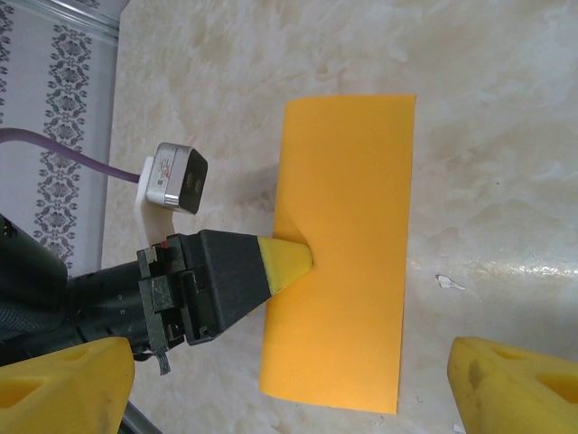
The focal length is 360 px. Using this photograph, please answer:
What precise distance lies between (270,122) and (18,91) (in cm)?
62.3

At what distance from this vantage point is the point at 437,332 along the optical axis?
0.654 ft

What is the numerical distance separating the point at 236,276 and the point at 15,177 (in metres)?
0.673

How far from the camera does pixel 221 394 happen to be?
0.352 meters

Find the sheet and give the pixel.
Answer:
(348,271)

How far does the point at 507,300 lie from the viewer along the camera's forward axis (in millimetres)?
176

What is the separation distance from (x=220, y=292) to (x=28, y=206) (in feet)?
2.171

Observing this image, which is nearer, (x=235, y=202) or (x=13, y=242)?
(x=13, y=242)

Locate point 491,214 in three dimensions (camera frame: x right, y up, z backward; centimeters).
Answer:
(10.6, 0.3, -18.4)

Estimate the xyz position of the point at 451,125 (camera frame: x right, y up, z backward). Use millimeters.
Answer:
(93, 55, -203)

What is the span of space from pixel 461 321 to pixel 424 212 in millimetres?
64

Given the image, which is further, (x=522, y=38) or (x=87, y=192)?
(x=87, y=192)

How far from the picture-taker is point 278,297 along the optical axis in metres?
0.239

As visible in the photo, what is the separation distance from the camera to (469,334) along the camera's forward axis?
18.7cm

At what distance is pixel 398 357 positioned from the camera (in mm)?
215

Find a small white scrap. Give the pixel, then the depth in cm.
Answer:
(449, 283), 19.7 cm

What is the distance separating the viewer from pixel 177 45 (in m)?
0.500

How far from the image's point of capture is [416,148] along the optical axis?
21.8 centimetres

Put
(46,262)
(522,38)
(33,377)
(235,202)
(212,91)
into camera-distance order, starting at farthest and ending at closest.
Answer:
1. (212,91)
2. (235,202)
3. (46,262)
4. (522,38)
5. (33,377)
